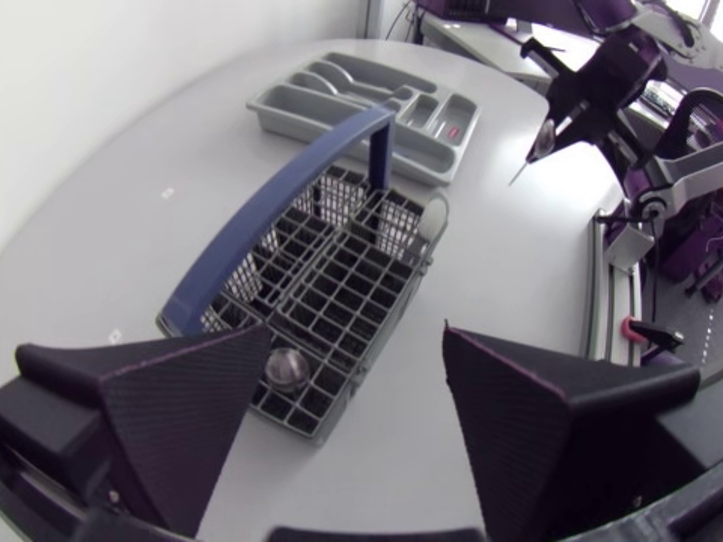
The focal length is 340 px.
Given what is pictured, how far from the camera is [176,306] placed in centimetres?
13.8

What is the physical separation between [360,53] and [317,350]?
825 mm

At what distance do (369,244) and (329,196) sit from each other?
0.263ft

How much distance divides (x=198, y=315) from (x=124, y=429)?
0.103 meters

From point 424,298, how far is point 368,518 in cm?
24.8

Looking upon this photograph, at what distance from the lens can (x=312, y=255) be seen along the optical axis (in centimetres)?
26.9

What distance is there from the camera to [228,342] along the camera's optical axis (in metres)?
0.085

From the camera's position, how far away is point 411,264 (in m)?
0.273

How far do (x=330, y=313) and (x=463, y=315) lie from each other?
7.54 inches

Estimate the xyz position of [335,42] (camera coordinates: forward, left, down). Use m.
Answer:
(0.810, 0.082, -0.643)

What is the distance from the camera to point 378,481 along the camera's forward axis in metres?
0.279

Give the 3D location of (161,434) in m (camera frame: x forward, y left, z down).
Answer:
(0.054, 0.040, 0.033)

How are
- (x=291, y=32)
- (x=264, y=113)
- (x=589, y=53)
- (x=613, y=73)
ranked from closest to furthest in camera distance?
(x=613, y=73)
(x=264, y=113)
(x=291, y=32)
(x=589, y=53)

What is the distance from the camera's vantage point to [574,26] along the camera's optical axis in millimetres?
997

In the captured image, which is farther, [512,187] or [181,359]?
[512,187]

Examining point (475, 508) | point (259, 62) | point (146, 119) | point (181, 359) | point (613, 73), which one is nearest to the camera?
point (181, 359)

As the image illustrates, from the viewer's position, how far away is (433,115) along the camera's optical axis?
53.6 cm

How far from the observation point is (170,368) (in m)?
0.060

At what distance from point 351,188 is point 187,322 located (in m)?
0.217

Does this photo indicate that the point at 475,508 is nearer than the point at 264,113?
Yes

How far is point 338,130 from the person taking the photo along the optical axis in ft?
0.659

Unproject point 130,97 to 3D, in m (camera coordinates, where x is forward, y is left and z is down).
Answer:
(0.522, 0.489, -0.348)

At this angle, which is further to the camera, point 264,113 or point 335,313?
point 264,113
